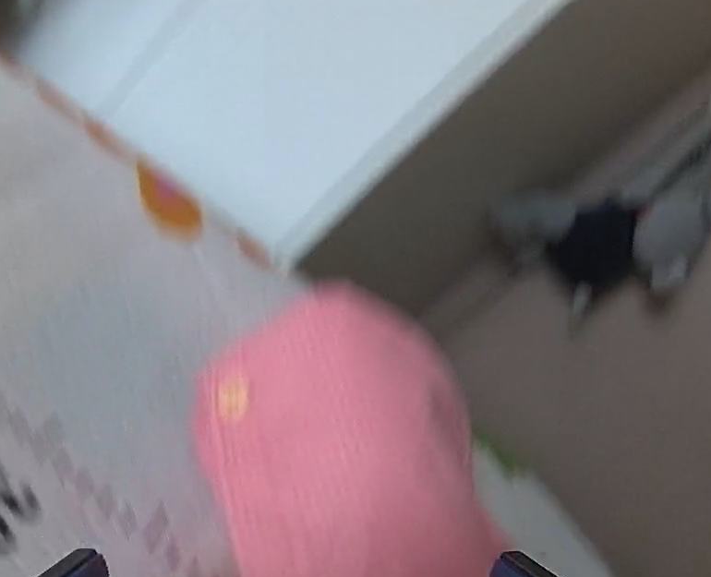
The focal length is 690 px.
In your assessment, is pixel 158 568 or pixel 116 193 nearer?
pixel 158 568

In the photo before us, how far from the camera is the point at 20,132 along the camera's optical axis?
33.1 cm

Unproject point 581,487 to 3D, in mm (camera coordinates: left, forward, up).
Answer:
(-399, 1132, -335)

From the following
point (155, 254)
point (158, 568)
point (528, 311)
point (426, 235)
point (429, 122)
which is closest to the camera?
point (158, 568)

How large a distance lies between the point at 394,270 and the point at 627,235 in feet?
1.209

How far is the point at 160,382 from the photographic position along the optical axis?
28.1 centimetres

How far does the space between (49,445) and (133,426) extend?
0.042 meters

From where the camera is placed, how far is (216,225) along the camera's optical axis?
401 millimetres

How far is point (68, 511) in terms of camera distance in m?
0.202

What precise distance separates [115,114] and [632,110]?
79.6cm

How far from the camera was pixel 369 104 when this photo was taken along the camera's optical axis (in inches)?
29.69

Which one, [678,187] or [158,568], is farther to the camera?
[678,187]

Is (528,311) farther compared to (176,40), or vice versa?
(528,311)

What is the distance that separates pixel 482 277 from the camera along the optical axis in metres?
1.232

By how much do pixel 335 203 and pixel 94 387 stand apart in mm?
540

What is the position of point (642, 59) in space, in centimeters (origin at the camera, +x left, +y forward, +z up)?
(-41.3, 90.8, 34.1)

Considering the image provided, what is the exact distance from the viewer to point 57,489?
205mm

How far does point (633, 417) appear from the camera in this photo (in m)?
1.098

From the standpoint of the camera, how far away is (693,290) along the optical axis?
41.83 inches

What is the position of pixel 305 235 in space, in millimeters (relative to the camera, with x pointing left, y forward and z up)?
(56, 786, 60)

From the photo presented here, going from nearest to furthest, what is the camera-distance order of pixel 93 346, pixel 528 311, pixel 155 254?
pixel 93 346 → pixel 155 254 → pixel 528 311

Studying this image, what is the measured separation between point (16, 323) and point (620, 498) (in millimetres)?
1097

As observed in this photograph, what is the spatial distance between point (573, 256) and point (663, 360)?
0.240 metres
